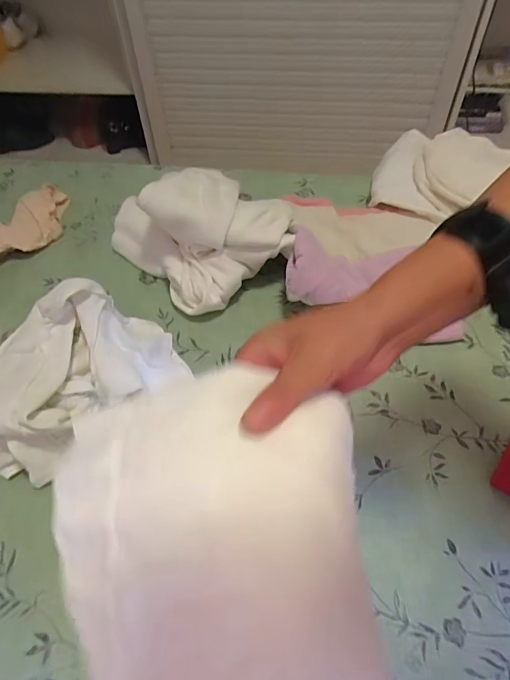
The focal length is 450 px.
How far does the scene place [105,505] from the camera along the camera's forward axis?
0.234 metres

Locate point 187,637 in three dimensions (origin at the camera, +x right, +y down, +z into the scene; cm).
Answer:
(-3.0, 13.0, 19.5)

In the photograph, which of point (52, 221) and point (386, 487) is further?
point (52, 221)

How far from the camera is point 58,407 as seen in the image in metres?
0.580

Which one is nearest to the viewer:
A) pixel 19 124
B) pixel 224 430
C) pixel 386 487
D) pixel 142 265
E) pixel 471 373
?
pixel 224 430

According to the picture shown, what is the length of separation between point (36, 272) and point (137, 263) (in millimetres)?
180

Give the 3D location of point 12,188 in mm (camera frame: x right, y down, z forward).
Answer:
(-522, -325, 963)

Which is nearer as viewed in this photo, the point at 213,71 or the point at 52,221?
the point at 52,221

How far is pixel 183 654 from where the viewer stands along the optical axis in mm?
194

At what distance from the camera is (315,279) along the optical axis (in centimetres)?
63.6

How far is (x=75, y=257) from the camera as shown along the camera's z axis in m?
0.814

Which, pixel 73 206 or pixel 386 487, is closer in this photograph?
pixel 386 487

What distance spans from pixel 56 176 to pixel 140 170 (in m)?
0.189

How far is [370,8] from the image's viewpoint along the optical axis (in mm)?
1202

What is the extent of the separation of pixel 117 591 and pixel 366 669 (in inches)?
4.63

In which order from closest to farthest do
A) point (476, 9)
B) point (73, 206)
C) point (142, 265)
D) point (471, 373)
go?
1. point (471, 373)
2. point (142, 265)
3. point (73, 206)
4. point (476, 9)

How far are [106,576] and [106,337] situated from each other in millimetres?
444

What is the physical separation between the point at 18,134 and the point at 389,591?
6.282 ft

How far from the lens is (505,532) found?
0.525m

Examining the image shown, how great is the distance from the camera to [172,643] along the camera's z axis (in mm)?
197

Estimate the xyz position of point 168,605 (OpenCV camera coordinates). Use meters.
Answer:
(-0.039, 0.120, 0.202)

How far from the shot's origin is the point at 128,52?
127.2cm

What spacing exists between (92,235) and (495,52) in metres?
1.550
